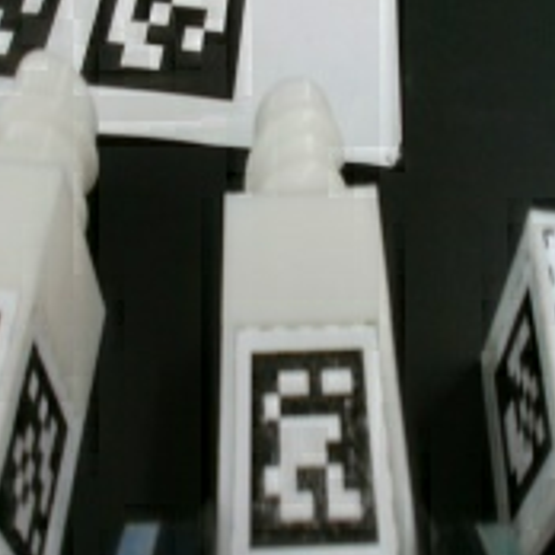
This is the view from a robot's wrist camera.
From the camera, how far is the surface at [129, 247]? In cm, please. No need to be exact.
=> Around 13 centimetres.
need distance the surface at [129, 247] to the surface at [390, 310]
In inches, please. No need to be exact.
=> Best guess: 3 inches.
